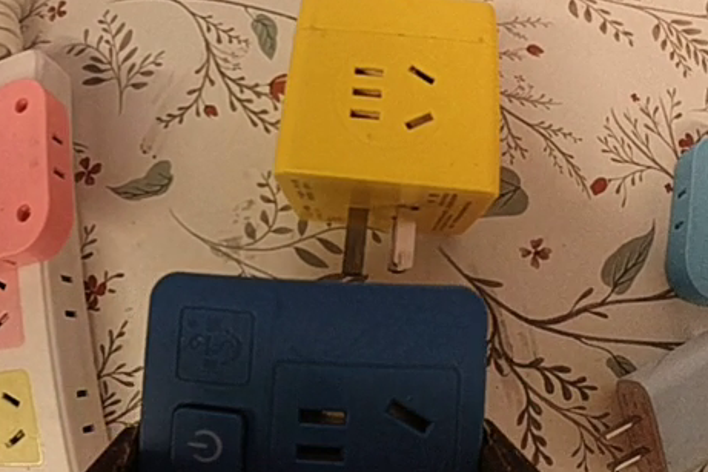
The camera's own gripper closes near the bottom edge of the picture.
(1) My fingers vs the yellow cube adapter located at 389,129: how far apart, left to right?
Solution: right: 2.1 cm
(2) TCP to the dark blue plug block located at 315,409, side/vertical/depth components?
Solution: right: 0.1 cm; up: 2.0 cm; back: 0.6 cm
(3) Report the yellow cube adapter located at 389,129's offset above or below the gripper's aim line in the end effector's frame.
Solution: up: 4.4 cm
